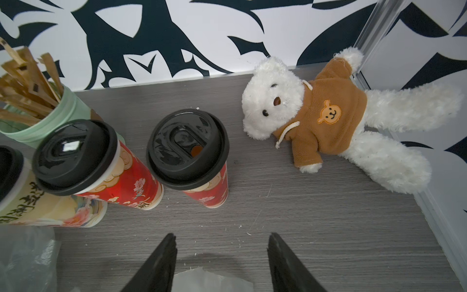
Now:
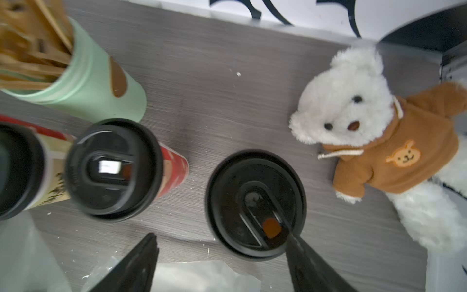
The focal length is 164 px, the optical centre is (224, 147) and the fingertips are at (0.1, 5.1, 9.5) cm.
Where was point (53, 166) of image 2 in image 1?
[29, 175]
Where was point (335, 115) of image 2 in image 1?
[264, 101]
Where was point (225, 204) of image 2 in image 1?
[158, 143]
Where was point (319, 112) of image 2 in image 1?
[255, 105]
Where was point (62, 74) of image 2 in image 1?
[49, 112]
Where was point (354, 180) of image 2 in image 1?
[304, 148]
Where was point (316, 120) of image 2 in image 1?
[256, 112]
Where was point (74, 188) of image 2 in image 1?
[38, 169]
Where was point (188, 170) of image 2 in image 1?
[162, 190]
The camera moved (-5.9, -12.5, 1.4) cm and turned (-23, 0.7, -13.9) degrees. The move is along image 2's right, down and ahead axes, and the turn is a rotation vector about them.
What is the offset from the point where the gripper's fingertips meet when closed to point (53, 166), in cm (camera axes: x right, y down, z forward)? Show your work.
Match in image 1: (29, 175)
Lens distortion: small
With the camera's turn undone = (29, 175) rotated by (23, -0.7, 13.9) degrees = (16, 55)
Shift in y = 55 − 166 = -111 px
Pixels from centre = 55 − 147 = -92 px
Depth = (focal length × move down − pixels from centre × move ahead) ÷ shift = (164 × (-12.5) − (-92) × 1.4) ÷ (-111) = (-2050 − (-128.8)) ÷ (-111) = -1921.2 ÷ (-111) = 17.3 cm
Right of the camera = (x − centre x) × depth ÷ focal length = (53 − 224) × 17.3 ÷ 164 = -18.0 cm
Down from the camera = (y − centre y) × depth ÷ focal length = (166 − 147) × 17.3 ÷ 164 = 2.0 cm
From the fingertips = (right, down, depth) − fingertips = (-18.0, 2.0, 17.3) − (0.1, 5.1, 9.5) = (-18.1, -3.1, 7.8) cm
Between the fingers? no
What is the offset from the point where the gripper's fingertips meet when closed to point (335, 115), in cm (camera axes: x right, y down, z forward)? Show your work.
Match in image 1: (264, 101)
Lens distortion: small
With the camera's turn undone = (264, 101) rotated by (23, -0.7, 13.9) degrees = (291, 32)
Shift in y = 32 − 115 = -83 px
Pixels from centre = 32 − 147 = -115 px
Depth = (focal length × move down − pixels from centre × move ahead) ÷ shift = (164 × (-12.5) − (-115) × 1.4) ÷ (-83) = (-2050 − (-161)) ÷ (-83) = -1889 ÷ (-83) = 22.8 cm
Right of the camera ≈ 15.4 cm
Down from the camera ≈ -4.1 cm
From the fingertips = (right, down, depth) − fingertips = (15.4, -4.1, 22.8) − (0.1, 5.1, 9.5) = (15.3, -9.2, 13.3) cm
Between the fingers? no
